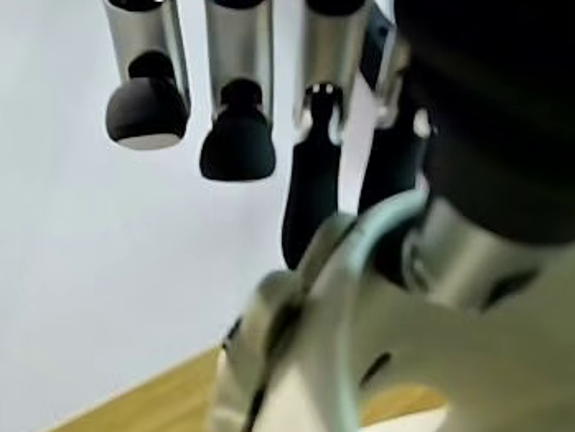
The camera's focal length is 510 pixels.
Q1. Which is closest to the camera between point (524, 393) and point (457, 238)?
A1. Point (457, 238)

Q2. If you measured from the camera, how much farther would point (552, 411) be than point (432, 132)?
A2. 0.048 m

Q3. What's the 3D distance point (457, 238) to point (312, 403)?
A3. 0.032 m

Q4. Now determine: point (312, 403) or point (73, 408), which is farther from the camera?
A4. Point (73, 408)

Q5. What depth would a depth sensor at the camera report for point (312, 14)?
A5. 0.105 m

